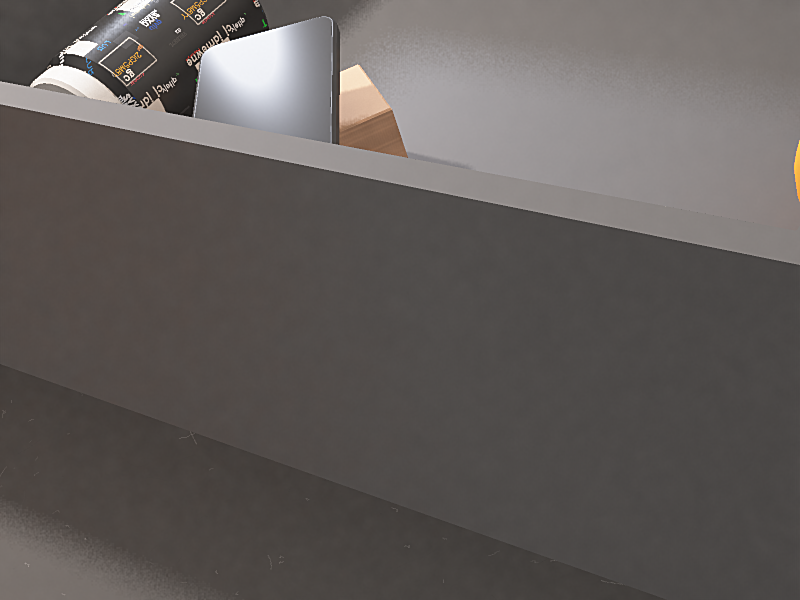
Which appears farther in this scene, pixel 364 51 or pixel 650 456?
pixel 364 51

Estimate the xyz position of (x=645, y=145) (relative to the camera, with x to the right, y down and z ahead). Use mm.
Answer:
(116, -73, 754)

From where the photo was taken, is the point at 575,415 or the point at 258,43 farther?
the point at 258,43

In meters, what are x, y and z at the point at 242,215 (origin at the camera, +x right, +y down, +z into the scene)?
(-0.054, -0.029, 0.549)

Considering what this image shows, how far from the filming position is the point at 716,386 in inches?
18.07

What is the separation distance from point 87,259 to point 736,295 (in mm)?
303

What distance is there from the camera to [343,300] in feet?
1.794

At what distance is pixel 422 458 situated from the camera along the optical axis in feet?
1.926

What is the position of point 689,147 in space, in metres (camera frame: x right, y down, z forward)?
(0.135, -0.071, 0.743)

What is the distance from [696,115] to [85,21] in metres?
0.390

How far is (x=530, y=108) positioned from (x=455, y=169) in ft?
1.090

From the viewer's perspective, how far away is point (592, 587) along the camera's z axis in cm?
56.5

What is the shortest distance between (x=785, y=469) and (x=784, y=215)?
0.799 feet

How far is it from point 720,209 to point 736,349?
0.269m

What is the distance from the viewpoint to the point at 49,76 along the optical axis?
0.815 m

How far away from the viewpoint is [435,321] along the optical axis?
522 millimetres

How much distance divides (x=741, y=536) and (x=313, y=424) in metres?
0.186

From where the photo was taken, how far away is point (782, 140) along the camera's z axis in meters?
0.728

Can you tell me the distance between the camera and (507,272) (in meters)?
0.482

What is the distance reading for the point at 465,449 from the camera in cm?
56.5

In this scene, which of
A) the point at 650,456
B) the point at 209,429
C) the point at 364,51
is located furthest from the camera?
the point at 364,51

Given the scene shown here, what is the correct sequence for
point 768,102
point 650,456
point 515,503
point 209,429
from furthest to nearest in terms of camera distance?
1. point 768,102
2. point 209,429
3. point 515,503
4. point 650,456
